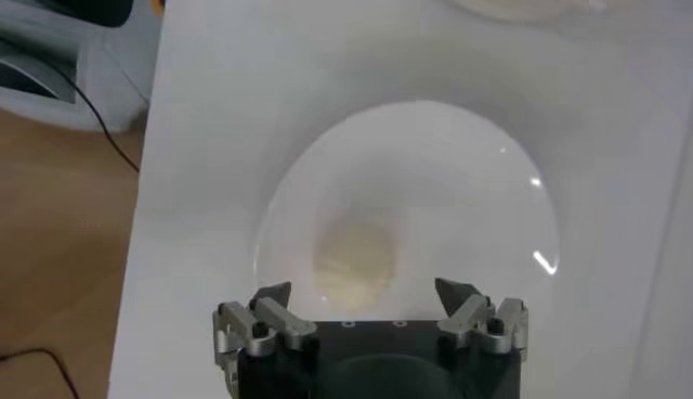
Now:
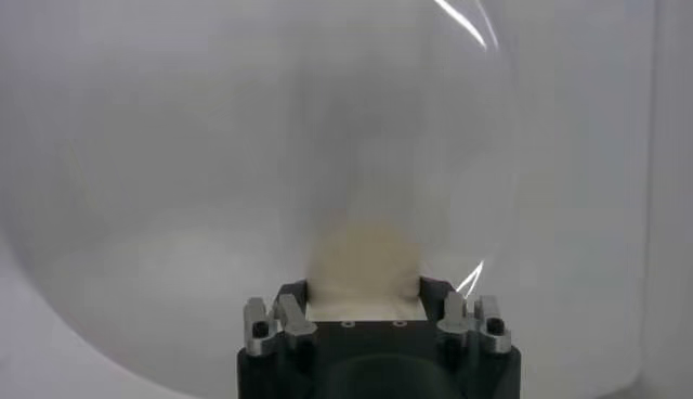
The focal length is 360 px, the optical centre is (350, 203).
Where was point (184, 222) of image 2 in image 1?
[335, 292]
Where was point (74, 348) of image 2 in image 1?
hidden
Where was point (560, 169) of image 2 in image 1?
[588, 307]
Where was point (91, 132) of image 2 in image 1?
[301, 227]
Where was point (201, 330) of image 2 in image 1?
hidden
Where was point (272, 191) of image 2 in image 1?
[393, 283]
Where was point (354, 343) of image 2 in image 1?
on the gripper
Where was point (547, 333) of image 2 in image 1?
out of view
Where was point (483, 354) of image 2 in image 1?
on the gripper
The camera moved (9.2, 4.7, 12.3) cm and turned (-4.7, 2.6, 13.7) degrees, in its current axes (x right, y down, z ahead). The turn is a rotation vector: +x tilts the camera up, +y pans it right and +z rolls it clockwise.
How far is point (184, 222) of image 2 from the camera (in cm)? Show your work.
In image 1: (335, 292)
Lens distortion: small
Corrected for the turn = (335, 292) rotated by (4.7, -2.6, -13.7) degrees = (337, 265)
Parallax in x = 337 - 184 = 153 px
Pixels from centre = 337 - 350 = -13 px
Depth = (focal length * move right - pixels from centre * move ahead) / parallax = (360 * 9.2 - (-13) * 12.3) / 153 = (3312 - (-159.9)) / 153 = 3471.9 / 153 = 22.7 cm
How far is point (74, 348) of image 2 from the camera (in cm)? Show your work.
In image 1: hidden, so can't triangulate
Depth by eye ~ 21.6 cm
